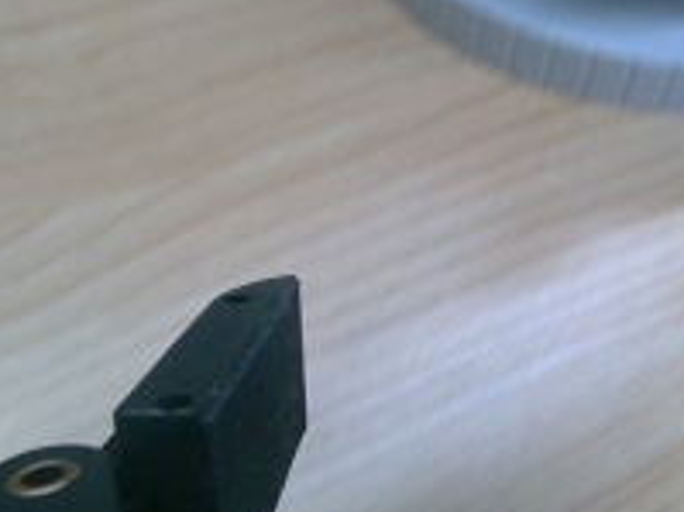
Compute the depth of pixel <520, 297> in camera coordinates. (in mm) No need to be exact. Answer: 153 mm from the camera.
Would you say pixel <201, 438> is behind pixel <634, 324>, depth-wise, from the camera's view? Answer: nope
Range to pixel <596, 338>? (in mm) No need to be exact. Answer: The depth is 147 mm.
